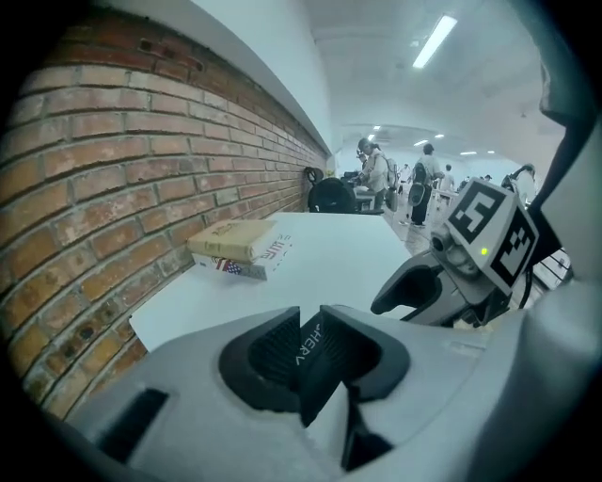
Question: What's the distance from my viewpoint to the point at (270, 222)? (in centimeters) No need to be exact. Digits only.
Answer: 40

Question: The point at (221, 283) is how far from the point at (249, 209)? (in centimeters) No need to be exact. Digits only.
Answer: 40

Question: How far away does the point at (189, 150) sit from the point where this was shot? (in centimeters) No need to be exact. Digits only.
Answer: 30

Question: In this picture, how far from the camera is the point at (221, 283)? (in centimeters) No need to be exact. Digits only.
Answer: 29

